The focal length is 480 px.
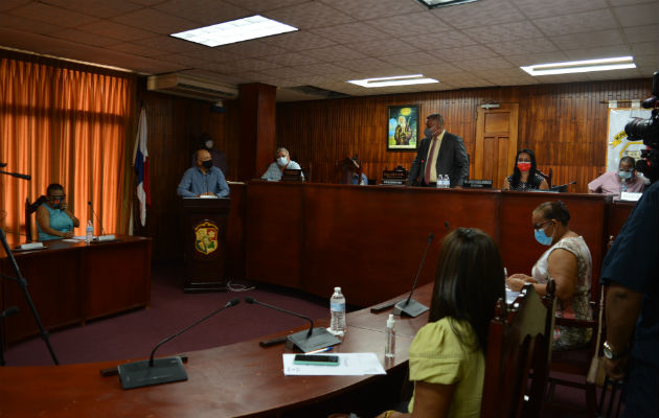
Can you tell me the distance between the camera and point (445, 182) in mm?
4977

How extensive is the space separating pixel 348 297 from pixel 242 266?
1942 millimetres

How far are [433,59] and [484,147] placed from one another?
106 inches

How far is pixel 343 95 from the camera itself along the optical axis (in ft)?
31.1

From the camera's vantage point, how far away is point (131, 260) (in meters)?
5.22

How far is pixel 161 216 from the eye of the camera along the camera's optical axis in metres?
8.39

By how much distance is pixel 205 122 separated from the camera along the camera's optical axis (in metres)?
9.09

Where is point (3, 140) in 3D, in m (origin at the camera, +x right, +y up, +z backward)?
(-4.19, 0.88, -6.16)

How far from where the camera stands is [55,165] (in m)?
6.75

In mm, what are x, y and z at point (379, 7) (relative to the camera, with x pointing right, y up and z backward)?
(438, 1774, -4223)

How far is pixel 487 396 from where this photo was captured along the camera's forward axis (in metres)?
1.18

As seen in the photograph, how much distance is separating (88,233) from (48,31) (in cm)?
229

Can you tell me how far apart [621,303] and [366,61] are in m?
5.32

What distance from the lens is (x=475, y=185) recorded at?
470 centimetres

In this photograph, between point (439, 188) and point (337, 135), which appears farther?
point (337, 135)

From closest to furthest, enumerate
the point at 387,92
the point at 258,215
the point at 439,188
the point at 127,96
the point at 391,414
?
the point at 391,414, the point at 439,188, the point at 258,215, the point at 127,96, the point at 387,92

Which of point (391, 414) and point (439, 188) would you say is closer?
point (391, 414)

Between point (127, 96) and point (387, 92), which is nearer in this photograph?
point (127, 96)

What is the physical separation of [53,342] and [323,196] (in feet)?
9.85

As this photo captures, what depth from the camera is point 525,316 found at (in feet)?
4.41

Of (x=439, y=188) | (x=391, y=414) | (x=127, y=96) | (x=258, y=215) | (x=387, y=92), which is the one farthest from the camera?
(x=387, y=92)

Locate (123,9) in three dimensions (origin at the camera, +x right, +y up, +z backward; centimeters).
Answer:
(-191, 185, -445)

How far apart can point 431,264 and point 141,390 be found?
3389mm
